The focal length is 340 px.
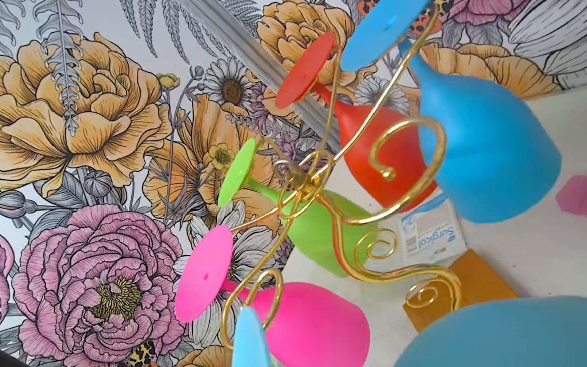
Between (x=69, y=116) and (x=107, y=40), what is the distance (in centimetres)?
16.1

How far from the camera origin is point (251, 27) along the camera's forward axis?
2.676 feet

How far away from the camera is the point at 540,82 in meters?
0.562

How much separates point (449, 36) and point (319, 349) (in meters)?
0.508

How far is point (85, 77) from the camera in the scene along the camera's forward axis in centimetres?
67.2

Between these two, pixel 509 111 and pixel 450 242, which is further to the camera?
pixel 450 242

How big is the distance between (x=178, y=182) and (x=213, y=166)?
0.087 meters

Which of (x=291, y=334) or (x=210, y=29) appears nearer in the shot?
(x=291, y=334)

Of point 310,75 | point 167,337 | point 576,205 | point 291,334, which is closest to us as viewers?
point 291,334

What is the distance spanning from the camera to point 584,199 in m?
0.406

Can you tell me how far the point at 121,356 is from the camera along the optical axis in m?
0.667

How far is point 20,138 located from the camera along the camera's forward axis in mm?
613

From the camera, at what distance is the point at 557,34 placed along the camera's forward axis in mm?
503

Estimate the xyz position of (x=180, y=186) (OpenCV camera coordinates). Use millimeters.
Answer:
(-255, 10, 753)

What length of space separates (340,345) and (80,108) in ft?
2.123

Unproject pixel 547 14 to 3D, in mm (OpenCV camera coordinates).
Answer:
(326, -197, 490)

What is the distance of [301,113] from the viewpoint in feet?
3.036

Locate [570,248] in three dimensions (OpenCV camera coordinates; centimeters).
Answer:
(31.1, 7.1, 39.4)

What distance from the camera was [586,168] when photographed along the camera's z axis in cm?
43.3

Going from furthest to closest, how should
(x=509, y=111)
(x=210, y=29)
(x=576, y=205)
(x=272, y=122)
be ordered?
(x=272, y=122) > (x=210, y=29) > (x=576, y=205) > (x=509, y=111)

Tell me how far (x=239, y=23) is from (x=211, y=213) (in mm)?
403

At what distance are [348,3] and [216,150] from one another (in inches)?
15.16

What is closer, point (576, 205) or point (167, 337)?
point (576, 205)
